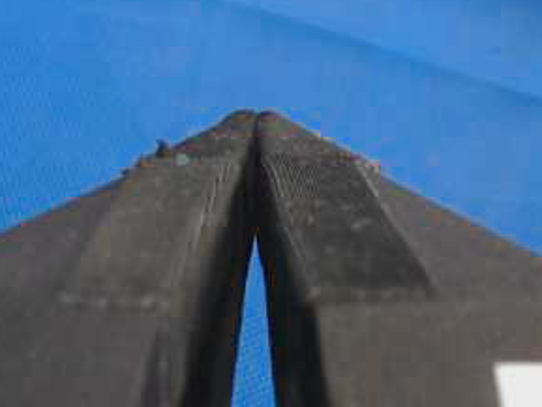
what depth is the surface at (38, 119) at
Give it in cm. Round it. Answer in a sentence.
The depth of the surface at (38, 119) is 28cm.
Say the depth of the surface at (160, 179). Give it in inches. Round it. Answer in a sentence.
The surface at (160, 179) is at a depth of 5in.
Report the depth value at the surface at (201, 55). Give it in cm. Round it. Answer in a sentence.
From the viewpoint of this photo, the surface at (201, 55) is 30cm away.
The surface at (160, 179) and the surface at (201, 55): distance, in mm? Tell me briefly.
Straight-line distance, the surface at (160, 179) to the surface at (201, 55): 184mm.
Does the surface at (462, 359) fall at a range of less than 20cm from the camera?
Yes
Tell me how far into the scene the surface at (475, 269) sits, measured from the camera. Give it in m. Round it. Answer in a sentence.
Along the camera's viewing axis, the surface at (475, 269) is 0.09m out.
